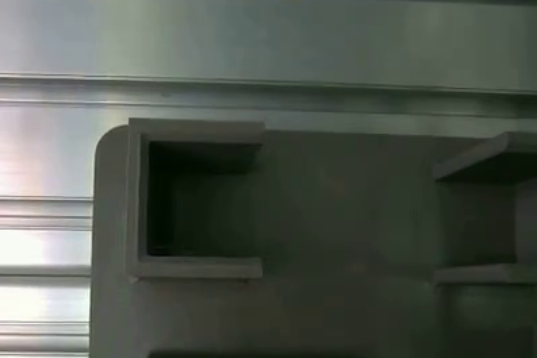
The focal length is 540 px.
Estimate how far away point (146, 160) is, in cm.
13.0
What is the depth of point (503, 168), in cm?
15.1
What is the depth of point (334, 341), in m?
0.17
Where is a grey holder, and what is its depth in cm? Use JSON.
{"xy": [534, 204], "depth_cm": 16.2}
